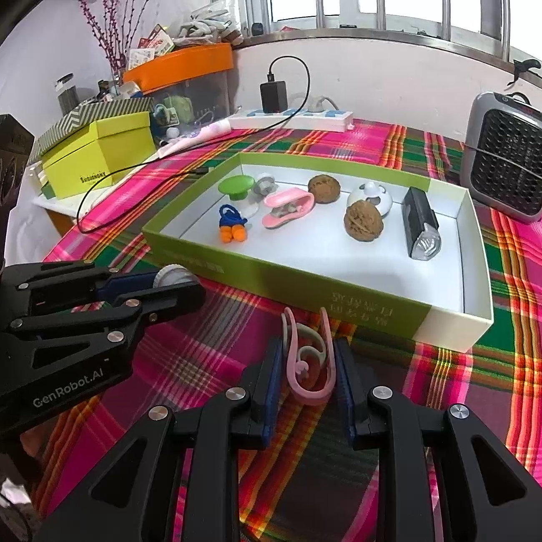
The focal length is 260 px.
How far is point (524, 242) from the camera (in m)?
0.188
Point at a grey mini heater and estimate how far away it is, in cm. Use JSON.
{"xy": [495, 166], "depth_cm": 19.0}
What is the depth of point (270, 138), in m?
0.376
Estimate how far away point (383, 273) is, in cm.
17.3
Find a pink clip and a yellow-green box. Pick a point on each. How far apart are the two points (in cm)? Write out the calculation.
Pink clip: pixel (291, 204), depth ≈ 20.8 cm
Yellow-green box: pixel (113, 144), depth ≈ 30.8 cm
Gap in the image plane ≈ 36.8 cm
Depth gap = 30.8 − 20.8 = 10.0 cm
Straight-line distance = √(gap in the image plane² + depth gap²) = √(36.8² + 10.0²) = 38.1 cm
